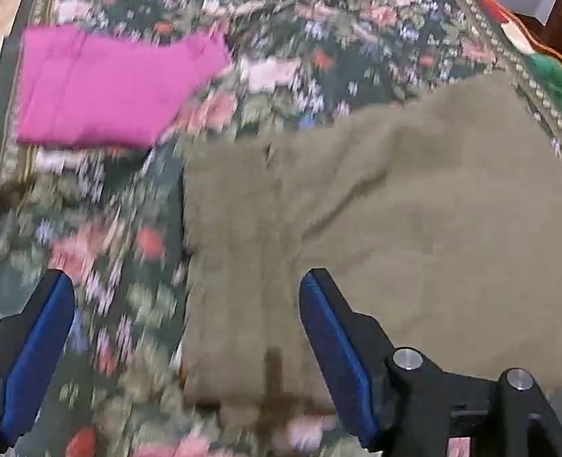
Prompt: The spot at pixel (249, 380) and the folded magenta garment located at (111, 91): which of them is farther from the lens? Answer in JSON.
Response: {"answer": "folded magenta garment located at (111, 91)"}

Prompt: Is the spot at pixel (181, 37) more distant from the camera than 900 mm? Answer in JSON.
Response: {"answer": false}

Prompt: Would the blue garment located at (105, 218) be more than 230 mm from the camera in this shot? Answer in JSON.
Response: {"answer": null}

